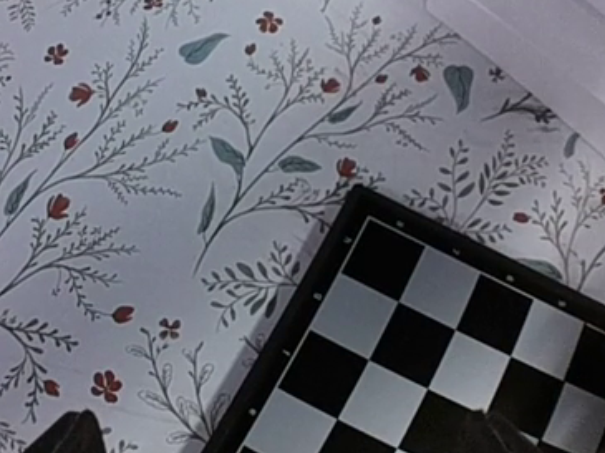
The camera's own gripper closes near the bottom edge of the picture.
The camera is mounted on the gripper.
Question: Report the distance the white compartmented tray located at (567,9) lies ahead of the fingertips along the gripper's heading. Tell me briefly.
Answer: Roughly 0.298 m ahead of the tips.

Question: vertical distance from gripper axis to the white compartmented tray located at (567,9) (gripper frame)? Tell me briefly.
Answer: 0.030 m up relative to the gripper axis.

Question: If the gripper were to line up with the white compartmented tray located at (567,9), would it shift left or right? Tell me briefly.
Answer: Right, that's it.

